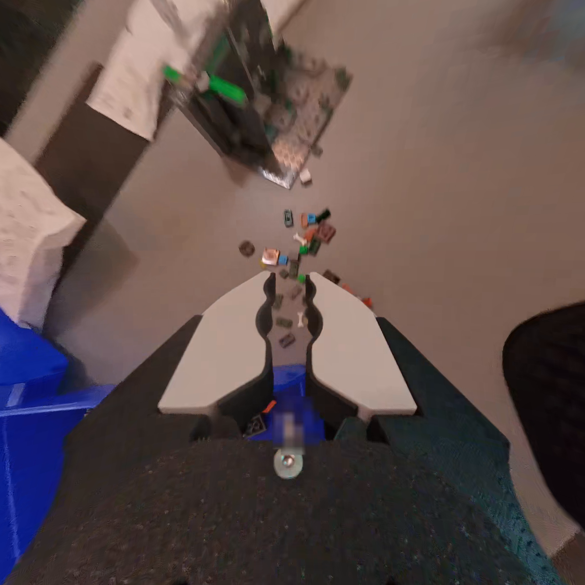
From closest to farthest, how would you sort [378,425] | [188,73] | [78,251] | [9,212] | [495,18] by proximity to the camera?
1. [378,425]
2. [188,73]
3. [495,18]
4. [9,212]
5. [78,251]

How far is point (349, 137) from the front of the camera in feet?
0.811

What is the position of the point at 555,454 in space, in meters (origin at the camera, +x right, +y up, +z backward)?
(0.208, -0.127, -0.194)

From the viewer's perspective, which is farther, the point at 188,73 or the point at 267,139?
the point at 267,139

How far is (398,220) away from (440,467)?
0.224 meters

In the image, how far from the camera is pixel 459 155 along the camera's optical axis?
0.227 metres

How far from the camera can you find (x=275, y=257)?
254mm

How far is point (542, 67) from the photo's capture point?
0.215 metres

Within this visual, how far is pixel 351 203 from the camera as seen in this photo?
0.805ft

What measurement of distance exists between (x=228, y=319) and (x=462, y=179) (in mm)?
252

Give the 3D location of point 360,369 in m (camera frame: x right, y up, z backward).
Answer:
(0.020, -0.023, -0.074)

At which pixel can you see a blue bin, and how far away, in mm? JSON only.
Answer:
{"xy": [31, 443], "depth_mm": 240}

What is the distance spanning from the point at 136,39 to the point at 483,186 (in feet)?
1.361

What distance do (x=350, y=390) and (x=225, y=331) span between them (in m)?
0.046

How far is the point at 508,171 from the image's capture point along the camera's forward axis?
0.718ft

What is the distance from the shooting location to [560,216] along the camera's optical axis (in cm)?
21.0

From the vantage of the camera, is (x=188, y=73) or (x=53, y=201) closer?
(x=188, y=73)

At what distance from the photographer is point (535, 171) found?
0.215m
